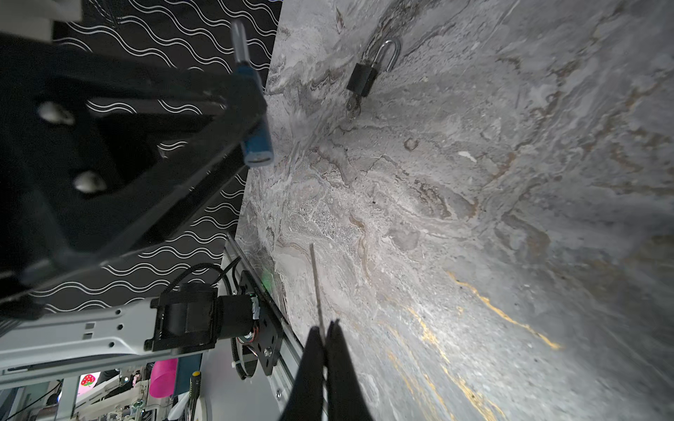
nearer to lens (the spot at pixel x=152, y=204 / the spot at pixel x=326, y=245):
spot at pixel x=152, y=204
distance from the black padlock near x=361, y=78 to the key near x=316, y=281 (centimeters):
23.1
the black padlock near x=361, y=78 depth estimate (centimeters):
26.3
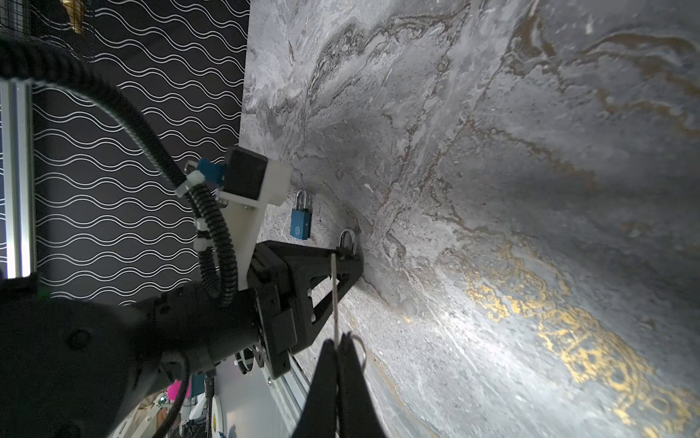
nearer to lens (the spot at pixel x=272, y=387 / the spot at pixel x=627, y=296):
spot at pixel x=627, y=296
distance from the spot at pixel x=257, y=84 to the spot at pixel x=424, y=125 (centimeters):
46.0
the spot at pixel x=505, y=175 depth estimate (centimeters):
14.1
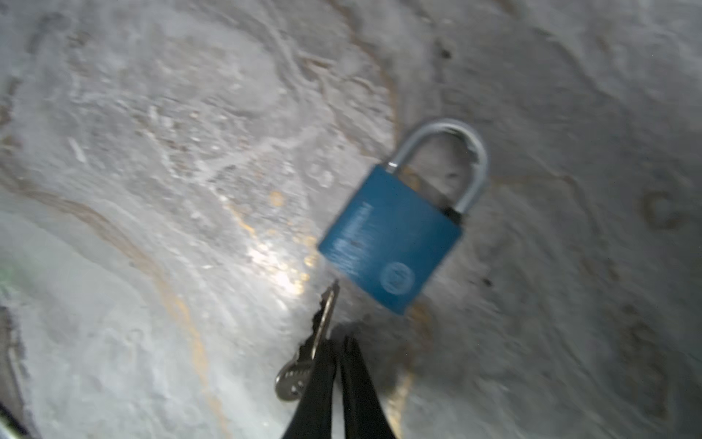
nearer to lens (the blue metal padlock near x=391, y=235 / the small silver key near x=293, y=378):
blue metal padlock
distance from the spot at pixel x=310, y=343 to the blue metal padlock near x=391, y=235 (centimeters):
5.5
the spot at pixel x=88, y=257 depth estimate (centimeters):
10.8
